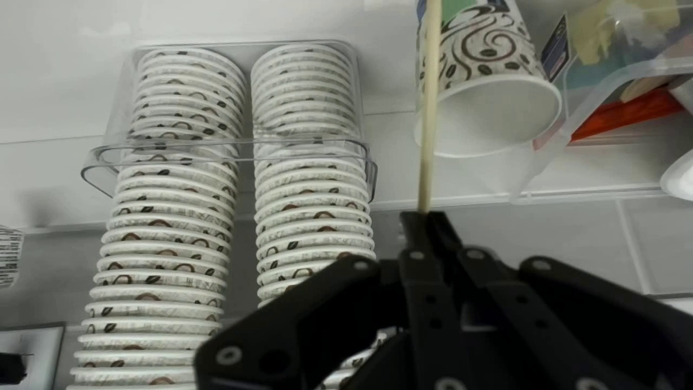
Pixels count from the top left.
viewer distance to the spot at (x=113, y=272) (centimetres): 25.4
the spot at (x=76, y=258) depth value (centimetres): 41.3
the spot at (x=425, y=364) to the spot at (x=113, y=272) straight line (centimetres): 24.5
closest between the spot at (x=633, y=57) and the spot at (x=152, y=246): spot at (x=152, y=246)
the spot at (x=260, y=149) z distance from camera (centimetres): 30.1
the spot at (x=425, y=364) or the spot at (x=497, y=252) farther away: spot at (x=497, y=252)
